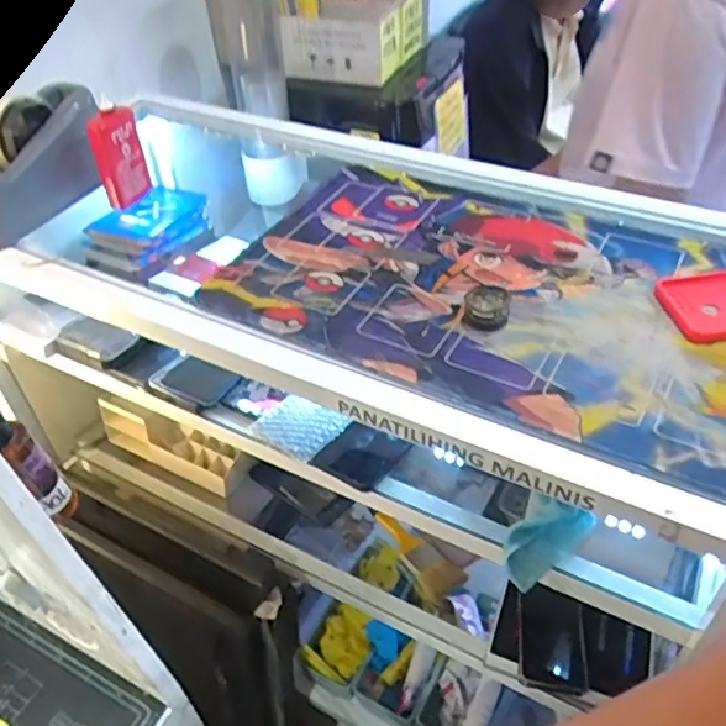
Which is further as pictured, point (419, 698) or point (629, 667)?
point (419, 698)

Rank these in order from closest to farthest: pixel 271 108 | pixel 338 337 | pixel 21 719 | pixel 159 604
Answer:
pixel 338 337
pixel 21 719
pixel 159 604
pixel 271 108

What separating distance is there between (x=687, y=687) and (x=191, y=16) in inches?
40.86

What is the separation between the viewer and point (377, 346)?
58.0 cm

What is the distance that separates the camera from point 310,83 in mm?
1049

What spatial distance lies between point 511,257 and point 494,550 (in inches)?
11.24

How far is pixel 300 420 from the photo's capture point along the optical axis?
2.480ft

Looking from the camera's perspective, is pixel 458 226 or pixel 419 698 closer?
pixel 458 226

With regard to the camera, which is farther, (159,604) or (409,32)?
(409,32)

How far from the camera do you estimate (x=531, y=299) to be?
0.620 meters

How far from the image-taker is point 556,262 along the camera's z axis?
655 millimetres

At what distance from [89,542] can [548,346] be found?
2.265 feet

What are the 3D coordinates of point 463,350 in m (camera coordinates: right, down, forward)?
(0.085, -0.011, 0.576)

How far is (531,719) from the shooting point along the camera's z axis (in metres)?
0.962

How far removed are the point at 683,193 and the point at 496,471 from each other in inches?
20.11

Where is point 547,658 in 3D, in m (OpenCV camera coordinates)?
(0.271, 0.434, 1.006)

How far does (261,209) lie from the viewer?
111.4cm

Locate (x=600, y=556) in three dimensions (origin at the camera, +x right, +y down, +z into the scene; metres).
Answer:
(0.224, 0.182, 0.647)

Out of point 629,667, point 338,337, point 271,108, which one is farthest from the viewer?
point 271,108

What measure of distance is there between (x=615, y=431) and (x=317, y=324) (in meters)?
0.259

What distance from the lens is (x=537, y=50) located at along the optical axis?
1.312m

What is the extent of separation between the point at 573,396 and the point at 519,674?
1.392ft

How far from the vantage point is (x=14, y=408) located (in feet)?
3.076
